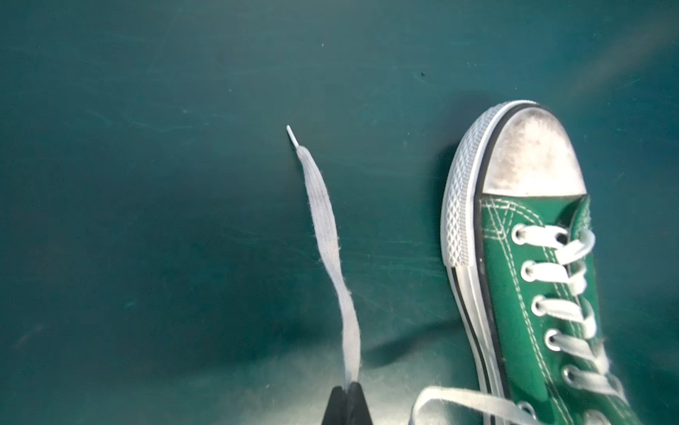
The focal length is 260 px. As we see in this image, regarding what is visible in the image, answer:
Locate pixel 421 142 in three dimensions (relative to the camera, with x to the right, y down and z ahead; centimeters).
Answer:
(5.3, -4.1, 17.3)

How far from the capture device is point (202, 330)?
0.431 feet

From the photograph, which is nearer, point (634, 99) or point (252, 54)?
point (252, 54)

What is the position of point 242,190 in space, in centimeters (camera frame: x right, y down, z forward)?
(-5.3, -1.0, 14.8)

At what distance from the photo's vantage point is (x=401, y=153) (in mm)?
169

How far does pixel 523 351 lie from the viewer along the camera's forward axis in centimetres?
12.2

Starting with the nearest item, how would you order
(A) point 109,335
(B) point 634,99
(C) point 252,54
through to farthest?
(A) point 109,335 < (C) point 252,54 < (B) point 634,99

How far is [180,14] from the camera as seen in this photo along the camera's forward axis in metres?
0.160

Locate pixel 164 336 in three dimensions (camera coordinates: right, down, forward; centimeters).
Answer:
(-8.7, 5.7, 12.8)

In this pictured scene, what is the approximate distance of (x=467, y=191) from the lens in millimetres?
142

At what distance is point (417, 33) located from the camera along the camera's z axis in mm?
188

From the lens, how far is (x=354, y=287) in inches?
5.85

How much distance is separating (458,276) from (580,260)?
0.059 metres

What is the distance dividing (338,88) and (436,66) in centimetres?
7.2

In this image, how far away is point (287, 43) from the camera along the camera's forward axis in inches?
6.64

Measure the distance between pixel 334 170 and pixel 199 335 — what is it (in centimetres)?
10.9

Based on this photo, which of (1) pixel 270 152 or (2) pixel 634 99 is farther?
(2) pixel 634 99

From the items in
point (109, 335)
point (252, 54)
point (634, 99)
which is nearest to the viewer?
point (109, 335)

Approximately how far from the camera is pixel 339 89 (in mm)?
169

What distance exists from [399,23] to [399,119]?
63 millimetres

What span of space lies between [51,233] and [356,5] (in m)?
0.207

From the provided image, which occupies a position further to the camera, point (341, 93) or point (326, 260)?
point (341, 93)

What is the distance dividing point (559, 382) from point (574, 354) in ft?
0.048
